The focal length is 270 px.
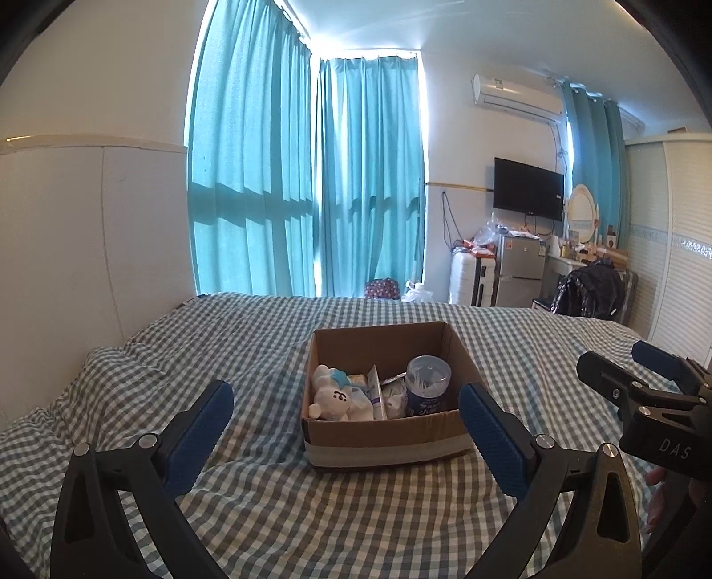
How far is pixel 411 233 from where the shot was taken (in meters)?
2.305

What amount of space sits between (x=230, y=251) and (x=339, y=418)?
103.4 cm

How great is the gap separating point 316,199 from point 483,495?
2.310 metres

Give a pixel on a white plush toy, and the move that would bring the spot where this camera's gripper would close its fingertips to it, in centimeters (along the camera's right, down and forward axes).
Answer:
(332,394), offset (-1.5, 6.8, 17.3)

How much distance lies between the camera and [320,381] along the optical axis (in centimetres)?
31.2

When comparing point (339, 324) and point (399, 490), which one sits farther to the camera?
point (339, 324)

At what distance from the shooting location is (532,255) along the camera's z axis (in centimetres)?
168.9

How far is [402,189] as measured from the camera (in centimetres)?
219.1

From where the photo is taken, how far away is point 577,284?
1.062 m

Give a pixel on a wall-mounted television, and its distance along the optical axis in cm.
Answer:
(528, 189), 178.8 cm

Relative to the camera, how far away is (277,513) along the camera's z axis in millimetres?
229

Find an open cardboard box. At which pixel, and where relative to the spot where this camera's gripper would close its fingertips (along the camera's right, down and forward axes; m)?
(385, 439), offset (0.044, 0.111, 0.140)

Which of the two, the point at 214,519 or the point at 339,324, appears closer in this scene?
the point at 214,519

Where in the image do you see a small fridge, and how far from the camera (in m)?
(521, 276), 1.749 m

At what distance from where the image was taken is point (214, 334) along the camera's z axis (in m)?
0.591

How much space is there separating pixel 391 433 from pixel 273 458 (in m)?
0.157

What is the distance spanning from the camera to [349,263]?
8.118ft

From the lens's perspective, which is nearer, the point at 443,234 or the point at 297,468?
the point at 297,468

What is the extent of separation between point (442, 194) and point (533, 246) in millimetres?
859

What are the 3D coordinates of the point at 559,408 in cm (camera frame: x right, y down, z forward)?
(35.5, 17.2, 32.9)

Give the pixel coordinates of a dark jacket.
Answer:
[590,290]

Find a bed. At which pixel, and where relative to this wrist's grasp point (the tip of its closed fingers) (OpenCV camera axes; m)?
(249, 512), offset (-0.103, 0.189, 0.089)

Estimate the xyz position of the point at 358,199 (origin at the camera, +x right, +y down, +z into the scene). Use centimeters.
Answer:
(11.6, -92.0, 226.5)
